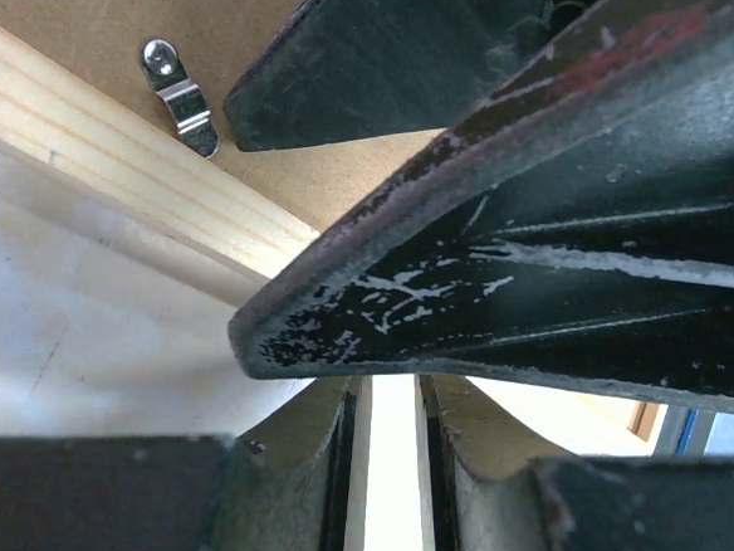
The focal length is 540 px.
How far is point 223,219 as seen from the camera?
0.351 feet

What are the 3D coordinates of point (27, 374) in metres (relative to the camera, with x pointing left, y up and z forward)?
(0.065, -0.019, 0.106)

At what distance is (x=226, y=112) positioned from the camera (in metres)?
0.111

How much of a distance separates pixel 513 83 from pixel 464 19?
59mm

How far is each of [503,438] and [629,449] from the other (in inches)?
10.92

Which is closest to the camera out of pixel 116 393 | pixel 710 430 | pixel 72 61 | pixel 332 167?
pixel 72 61

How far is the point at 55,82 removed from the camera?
8.5cm

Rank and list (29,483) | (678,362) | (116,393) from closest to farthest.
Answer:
1. (29,483)
2. (678,362)
3. (116,393)

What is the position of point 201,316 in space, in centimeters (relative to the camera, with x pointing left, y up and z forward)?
(3.8, -0.9, 12.8)

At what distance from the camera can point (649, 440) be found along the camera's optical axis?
1.051ft

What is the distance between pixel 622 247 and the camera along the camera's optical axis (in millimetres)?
59

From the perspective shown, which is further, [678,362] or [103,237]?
[103,237]

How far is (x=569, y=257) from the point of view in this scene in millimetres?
59

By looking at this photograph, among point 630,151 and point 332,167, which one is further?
point 332,167

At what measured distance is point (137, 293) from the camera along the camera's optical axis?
0.118 meters

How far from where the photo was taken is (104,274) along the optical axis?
11.3 centimetres

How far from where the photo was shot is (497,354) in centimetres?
7.5

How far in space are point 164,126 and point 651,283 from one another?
3.54 inches

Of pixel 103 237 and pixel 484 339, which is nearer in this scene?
pixel 484 339

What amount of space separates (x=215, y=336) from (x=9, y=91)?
2.62 inches

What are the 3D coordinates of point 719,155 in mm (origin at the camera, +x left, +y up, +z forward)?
(-37, 13, 54)

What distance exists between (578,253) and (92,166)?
77 millimetres
